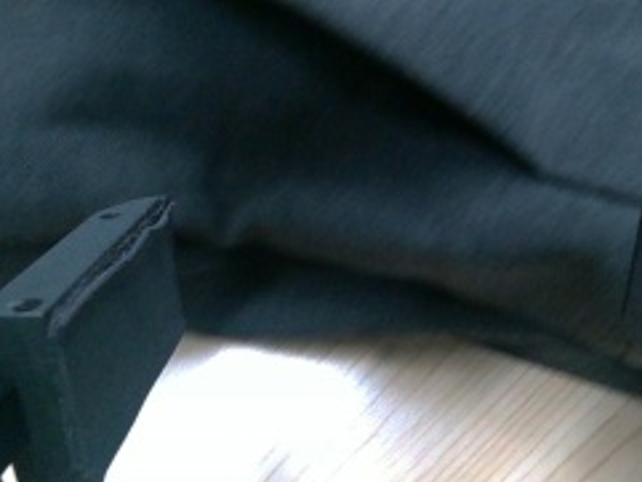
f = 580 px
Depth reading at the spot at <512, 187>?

Approximately 0.125m.

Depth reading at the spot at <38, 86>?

Approximately 0.144m.

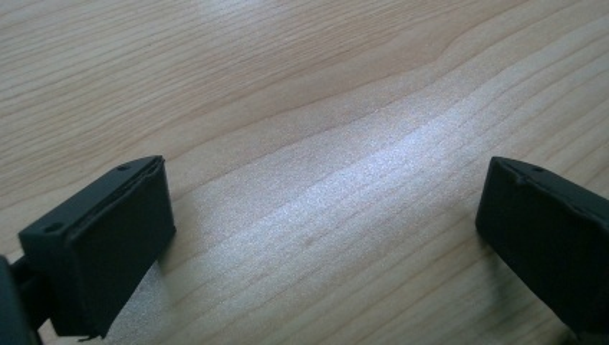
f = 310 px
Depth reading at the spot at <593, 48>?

Approximately 0.127m.

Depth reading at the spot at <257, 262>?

Approximately 0.093m.

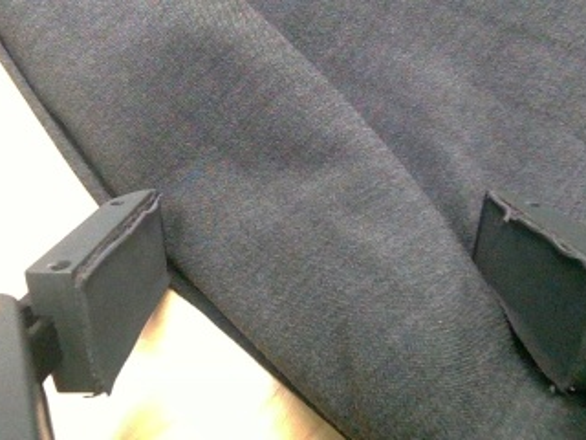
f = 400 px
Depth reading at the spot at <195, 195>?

Approximately 0.109m.

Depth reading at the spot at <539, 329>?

Approximately 0.079m.

